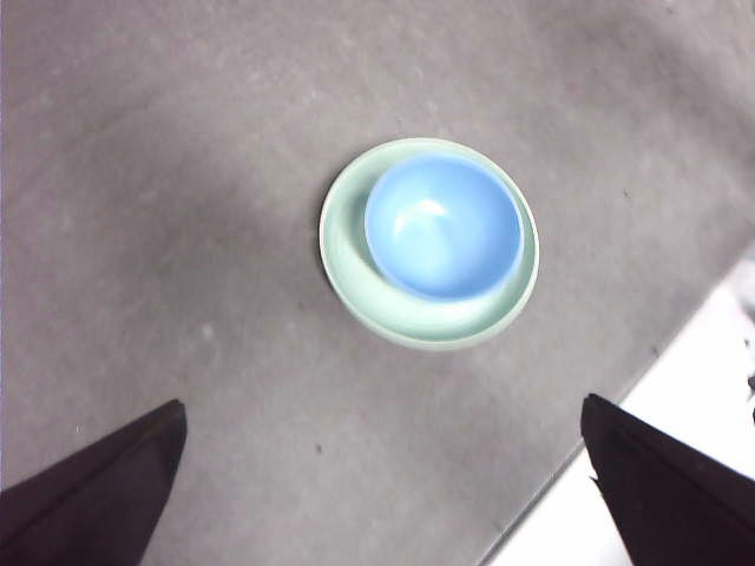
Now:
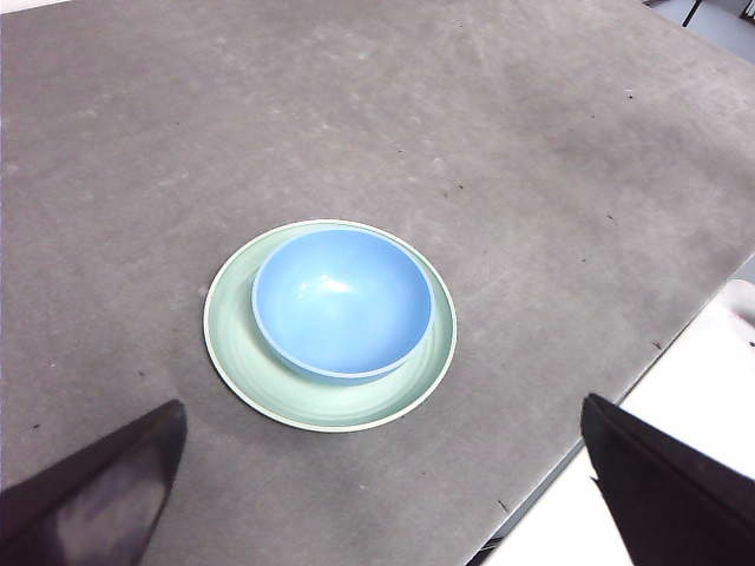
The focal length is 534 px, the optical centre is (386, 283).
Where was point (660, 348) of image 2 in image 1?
[656, 351]
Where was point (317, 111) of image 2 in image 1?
[306, 70]
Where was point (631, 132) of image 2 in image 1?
[663, 68]
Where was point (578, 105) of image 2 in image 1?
[607, 30]
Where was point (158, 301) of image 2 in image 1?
[169, 343]
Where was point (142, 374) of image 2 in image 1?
hidden
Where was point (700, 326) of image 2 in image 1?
[699, 324]
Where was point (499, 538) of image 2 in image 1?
[493, 554]
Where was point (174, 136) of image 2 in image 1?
[149, 125]
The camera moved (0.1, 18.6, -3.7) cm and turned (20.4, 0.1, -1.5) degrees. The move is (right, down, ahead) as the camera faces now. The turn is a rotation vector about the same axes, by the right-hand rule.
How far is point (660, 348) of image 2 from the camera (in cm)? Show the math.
In image 1: (656, 351)
Lens distortion: small
Without the rotation = (656, 351) rotated by (-20.4, -0.1, 1.5) degrees = (683, 571)
Shift in y = 571 - 348 = 223 px
Pixels from centre = 571 - 283 = 288 px
Depth = (focal length * move down - pixels from centre * move ahead) / shift = (534 * 18.6 - 288 * (-3.7)) / 223 = (9932.4 - (-1065.6)) / 223 = 10998 / 223 = 49.3 cm
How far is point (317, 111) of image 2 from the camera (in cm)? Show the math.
In image 1: (306, 70)
Lens distortion: small
Without the rotation = (306, 70) rotated by (-20.4, -0.1, 1.5) degrees = (314, 269)
Shift in y = 269 - 111 = 158 px
Pixels from centre = 269 - 283 = -14 px
Depth = (focal length * move down - pixels from centre * move ahead) / shift = (534 * 18.6 - (-14) * (-3.7)) / 158 = (9932.4 - 51.8) / 158 = 9880.6 / 158 = 62.5 cm
